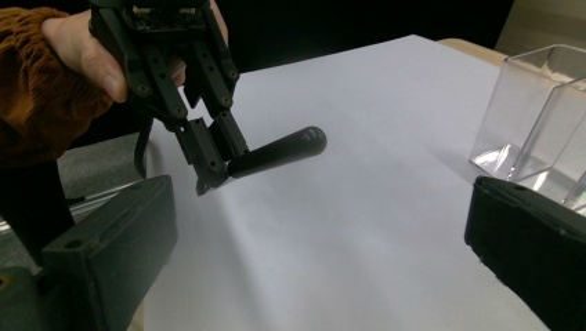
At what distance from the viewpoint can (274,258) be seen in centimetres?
22.8

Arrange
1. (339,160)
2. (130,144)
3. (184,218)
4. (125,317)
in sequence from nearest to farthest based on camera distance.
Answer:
(125,317), (184,218), (339,160), (130,144)

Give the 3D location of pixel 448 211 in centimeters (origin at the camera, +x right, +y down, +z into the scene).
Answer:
(12.9, 3.9, 24.7)

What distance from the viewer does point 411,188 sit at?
271mm

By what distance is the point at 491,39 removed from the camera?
1.16 m

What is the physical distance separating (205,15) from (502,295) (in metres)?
0.27

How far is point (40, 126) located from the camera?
0.794 ft

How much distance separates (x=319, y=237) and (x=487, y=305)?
0.12m

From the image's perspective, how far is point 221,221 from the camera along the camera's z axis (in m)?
0.26

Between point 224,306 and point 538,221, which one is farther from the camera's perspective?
point 224,306

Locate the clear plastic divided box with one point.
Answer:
(546,124)

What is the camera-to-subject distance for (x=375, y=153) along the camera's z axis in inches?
12.32

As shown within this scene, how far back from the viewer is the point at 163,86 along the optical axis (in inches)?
6.60

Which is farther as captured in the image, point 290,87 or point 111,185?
point 111,185

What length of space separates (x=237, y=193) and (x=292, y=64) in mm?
311

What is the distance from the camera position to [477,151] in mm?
280

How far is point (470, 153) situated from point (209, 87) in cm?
25.9

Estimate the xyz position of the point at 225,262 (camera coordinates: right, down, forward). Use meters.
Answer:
(-0.051, 0.075, 0.229)
